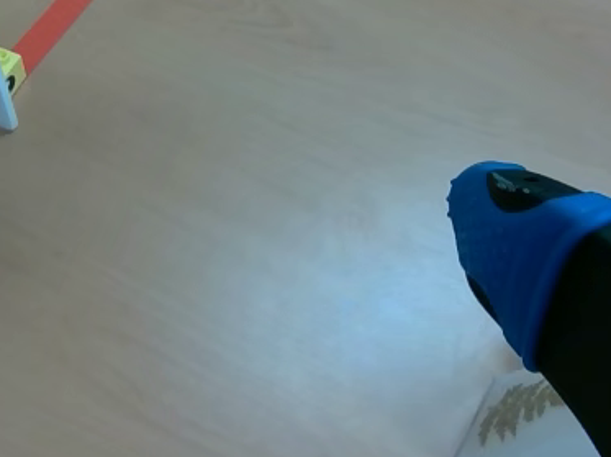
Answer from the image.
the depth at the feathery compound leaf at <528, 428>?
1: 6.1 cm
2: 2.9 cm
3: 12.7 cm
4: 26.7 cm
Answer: 4
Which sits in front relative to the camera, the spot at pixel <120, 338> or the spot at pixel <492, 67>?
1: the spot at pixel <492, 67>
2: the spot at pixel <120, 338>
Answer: 2
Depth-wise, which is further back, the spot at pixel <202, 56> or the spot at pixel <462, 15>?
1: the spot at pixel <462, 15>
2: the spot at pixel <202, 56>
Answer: 1
